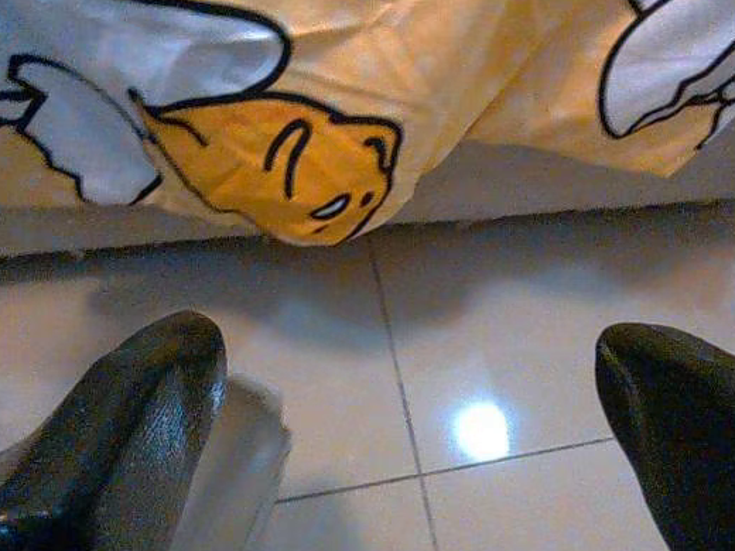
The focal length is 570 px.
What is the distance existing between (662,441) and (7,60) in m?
0.367

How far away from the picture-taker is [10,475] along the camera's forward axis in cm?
6.0

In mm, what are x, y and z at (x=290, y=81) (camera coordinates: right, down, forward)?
(-39, -99, 294)

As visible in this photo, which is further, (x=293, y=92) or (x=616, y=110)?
(x=616, y=110)

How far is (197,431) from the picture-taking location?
0.088 meters

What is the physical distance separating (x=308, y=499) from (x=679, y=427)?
520 mm

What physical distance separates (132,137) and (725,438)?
364 mm

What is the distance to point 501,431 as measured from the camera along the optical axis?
0.620 m

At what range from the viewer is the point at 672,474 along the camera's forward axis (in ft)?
0.264

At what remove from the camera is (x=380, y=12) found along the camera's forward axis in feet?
0.914

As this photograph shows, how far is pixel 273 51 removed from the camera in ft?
0.920

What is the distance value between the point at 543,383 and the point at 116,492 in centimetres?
64.5

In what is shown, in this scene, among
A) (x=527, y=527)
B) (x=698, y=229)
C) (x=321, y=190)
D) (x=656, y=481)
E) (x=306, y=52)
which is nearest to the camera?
(x=656, y=481)

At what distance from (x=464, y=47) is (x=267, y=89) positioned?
0.353ft

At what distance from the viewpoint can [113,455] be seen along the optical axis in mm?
62

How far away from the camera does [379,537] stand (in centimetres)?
54.6

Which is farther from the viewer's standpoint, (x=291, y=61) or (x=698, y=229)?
(x=698, y=229)

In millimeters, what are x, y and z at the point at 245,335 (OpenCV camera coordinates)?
(-130, 64, 608)

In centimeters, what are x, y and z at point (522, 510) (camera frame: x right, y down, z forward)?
(16.0, 24.4, 58.8)

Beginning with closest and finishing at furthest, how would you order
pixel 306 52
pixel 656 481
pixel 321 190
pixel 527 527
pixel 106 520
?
pixel 106 520
pixel 656 481
pixel 306 52
pixel 321 190
pixel 527 527

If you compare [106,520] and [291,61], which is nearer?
[106,520]

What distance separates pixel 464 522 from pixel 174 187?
421 millimetres

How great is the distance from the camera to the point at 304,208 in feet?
1.242
